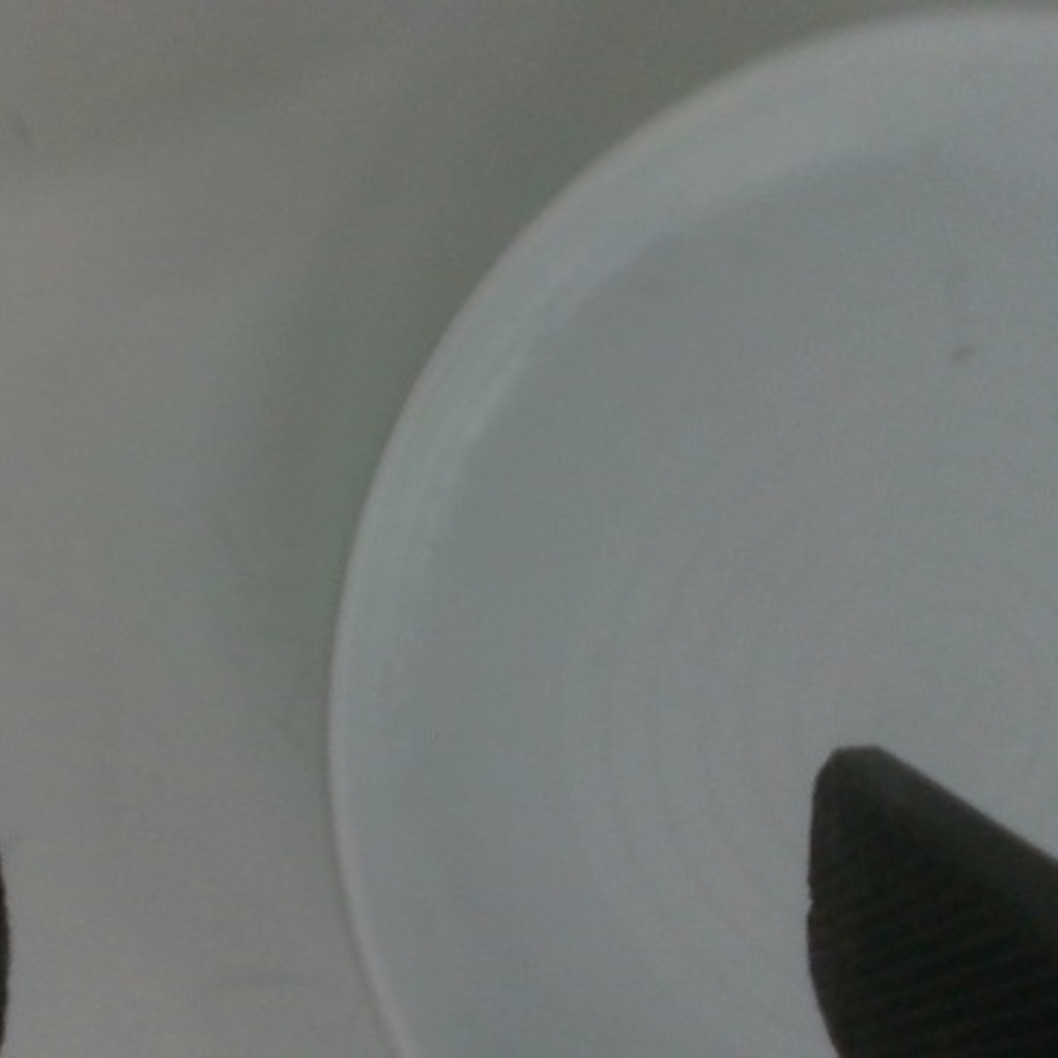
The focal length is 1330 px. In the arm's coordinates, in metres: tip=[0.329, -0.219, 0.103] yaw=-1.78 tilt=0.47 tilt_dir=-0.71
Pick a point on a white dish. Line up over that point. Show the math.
White dish: pixel (847, 471)
Spot straight below the gripper: (289, 776)
Error right in the picture ~ 0.082 m
Error up in the picture ~ 0.041 m
Picture right, in the arm's axes = (cos(yaw), sin(yaw)) = (cos(-1.78), sin(-1.78)) = (-0.208, -0.978)
Picture up, in the arm's axes = (-sin(yaw), cos(yaw)) = (0.978, -0.208)
Move = error right * picture right + error up * picture up = 0.082 * (-0.208, -0.978) + 0.041 * (0.978, -0.208) = (0.023, -0.089) m
Goal = tip + move = (0.329, -0.219) + (0.023, -0.089) = (0.352, -0.308) m
Length of the move = sqrt(0.023**2 + (-0.089)**2) = 0.092 m
Lined up before moving (within 0.02 m)? 0.092 >= 0.02, so no
